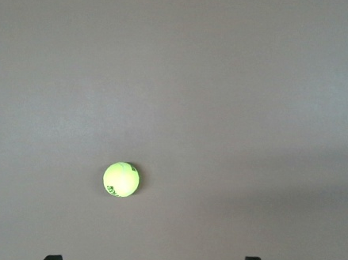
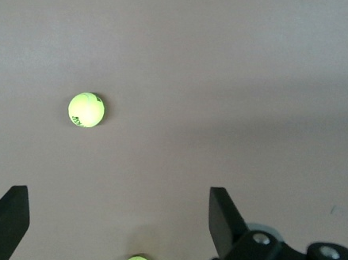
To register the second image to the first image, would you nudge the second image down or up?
down

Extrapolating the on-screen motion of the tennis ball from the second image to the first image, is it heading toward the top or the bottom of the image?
the bottom

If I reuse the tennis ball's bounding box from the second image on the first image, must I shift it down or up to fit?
down

